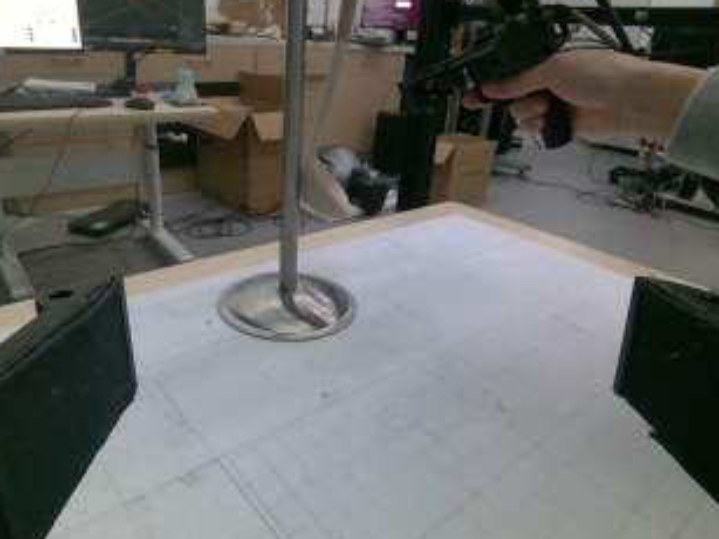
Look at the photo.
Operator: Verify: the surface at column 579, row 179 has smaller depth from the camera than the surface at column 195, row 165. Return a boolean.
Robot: False
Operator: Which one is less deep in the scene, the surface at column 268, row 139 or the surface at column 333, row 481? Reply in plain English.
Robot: Looking at the surface at column 268, row 139 and the surface at column 333, row 481, what sits nearer the lens is the surface at column 333, row 481.
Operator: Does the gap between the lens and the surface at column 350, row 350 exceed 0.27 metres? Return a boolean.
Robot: True
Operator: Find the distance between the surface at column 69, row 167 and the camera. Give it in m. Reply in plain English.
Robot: Along the camera's viewing axis, the surface at column 69, row 167 is 1.87 metres out.
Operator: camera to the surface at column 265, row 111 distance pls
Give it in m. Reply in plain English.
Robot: The depth of the surface at column 265, row 111 is 2.61 metres.
